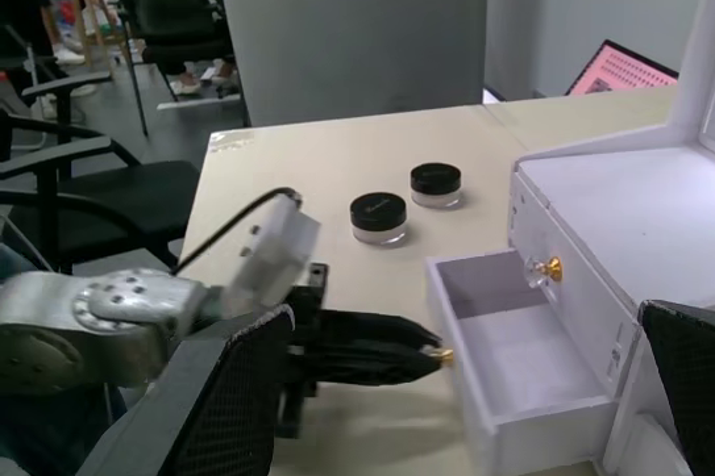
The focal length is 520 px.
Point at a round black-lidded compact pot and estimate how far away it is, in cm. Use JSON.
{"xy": [378, 212], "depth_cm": 48.7}
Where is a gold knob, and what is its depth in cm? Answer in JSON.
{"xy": [551, 267], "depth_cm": 29.6}
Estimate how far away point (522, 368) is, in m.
0.33
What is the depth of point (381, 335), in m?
0.30
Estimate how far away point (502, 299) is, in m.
0.39
